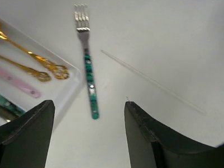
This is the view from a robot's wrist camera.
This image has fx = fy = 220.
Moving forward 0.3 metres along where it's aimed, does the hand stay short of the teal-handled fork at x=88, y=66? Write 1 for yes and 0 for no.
0
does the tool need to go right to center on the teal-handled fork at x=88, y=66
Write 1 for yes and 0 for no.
0
